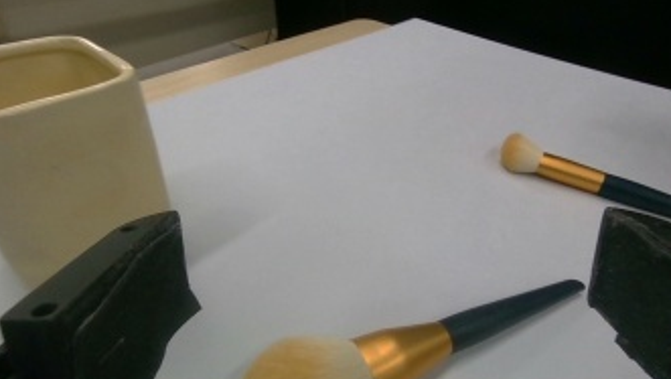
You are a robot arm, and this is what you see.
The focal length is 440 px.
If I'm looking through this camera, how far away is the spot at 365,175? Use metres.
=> 0.338
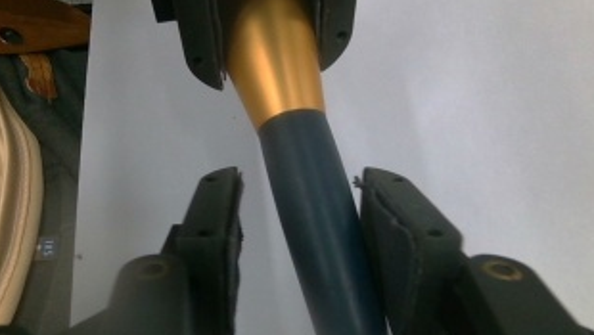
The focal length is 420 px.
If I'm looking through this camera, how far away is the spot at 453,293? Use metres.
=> 0.069
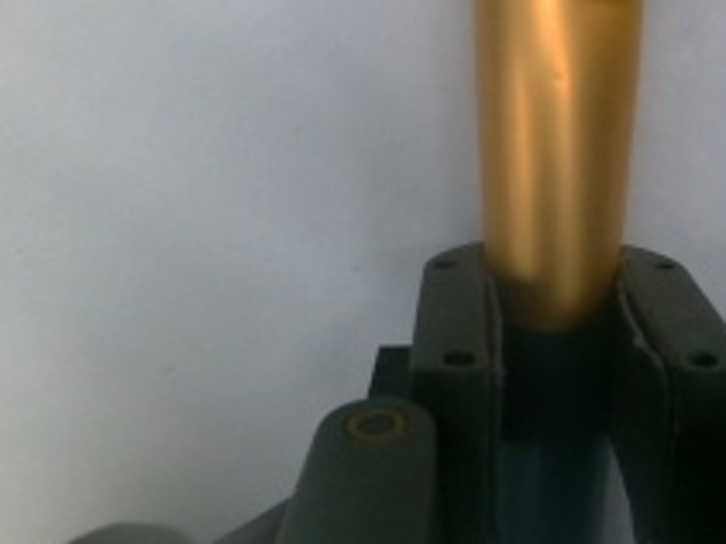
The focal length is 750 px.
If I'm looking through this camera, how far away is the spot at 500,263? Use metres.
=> 0.080
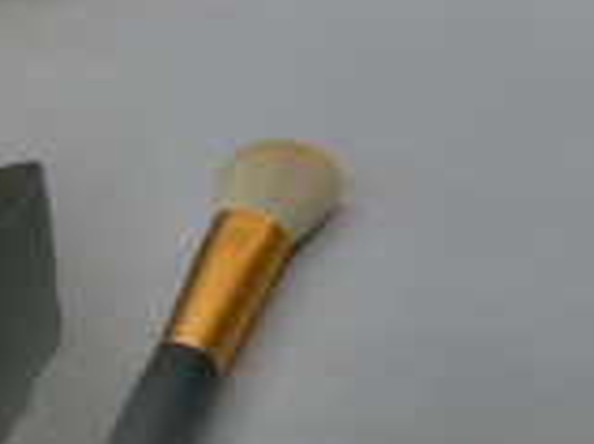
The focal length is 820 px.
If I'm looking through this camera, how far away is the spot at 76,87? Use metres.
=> 0.321
